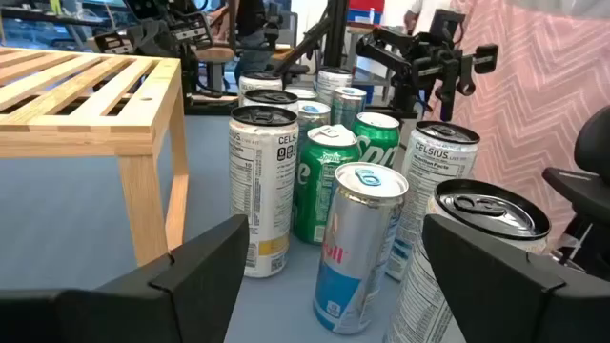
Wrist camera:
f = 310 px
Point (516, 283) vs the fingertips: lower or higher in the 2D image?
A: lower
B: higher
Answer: A
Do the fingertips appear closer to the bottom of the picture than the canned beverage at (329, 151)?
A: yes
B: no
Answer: A
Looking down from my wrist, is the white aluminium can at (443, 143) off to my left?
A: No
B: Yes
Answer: A
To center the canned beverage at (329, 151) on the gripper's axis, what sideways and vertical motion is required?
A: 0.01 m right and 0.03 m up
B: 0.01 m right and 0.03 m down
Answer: B
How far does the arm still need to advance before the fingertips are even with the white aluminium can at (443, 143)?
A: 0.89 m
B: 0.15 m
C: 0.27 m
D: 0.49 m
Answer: B
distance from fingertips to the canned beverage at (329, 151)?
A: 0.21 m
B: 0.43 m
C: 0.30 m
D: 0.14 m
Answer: A
